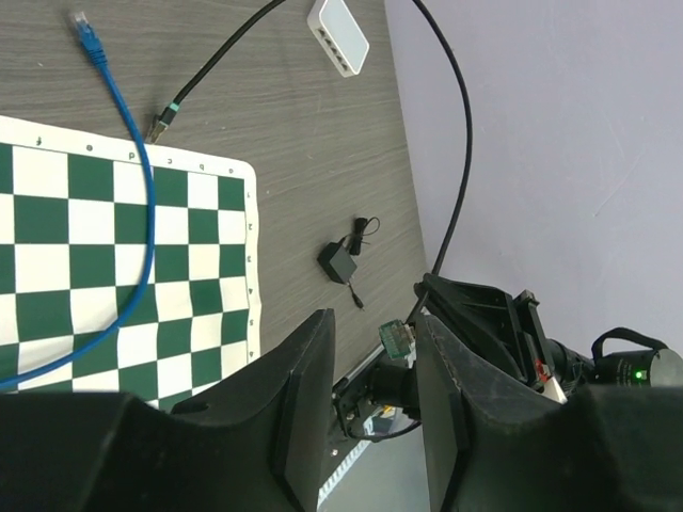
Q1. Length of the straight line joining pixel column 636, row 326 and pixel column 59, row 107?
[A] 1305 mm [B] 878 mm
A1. B

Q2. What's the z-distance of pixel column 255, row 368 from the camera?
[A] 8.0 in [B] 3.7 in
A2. B

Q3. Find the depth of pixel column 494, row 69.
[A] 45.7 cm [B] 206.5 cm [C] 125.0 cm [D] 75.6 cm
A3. D

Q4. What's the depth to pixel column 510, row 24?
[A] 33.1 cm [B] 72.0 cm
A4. B

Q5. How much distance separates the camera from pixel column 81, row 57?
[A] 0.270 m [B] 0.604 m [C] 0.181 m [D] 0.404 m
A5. D

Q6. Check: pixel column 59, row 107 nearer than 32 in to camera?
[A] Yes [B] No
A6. A

